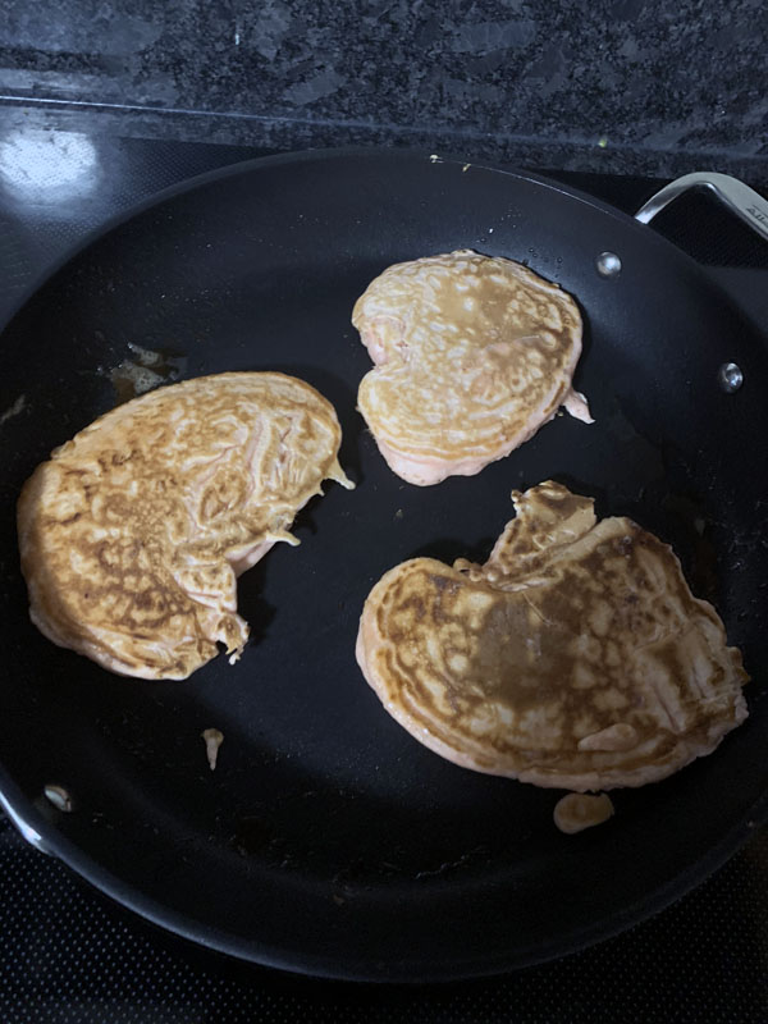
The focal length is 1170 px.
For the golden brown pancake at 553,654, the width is 14.0 cm.
